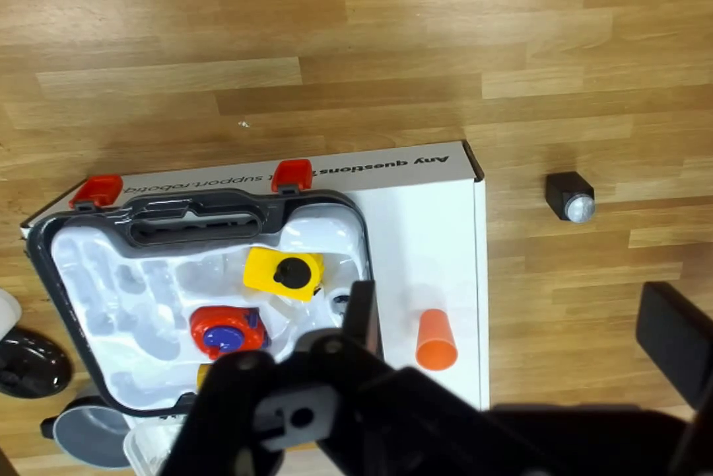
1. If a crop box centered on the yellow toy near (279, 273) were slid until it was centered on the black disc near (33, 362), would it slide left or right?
left
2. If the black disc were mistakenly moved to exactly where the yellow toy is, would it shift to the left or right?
right
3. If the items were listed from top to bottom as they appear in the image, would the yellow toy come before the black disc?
yes
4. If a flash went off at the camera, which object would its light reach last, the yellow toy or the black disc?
the black disc
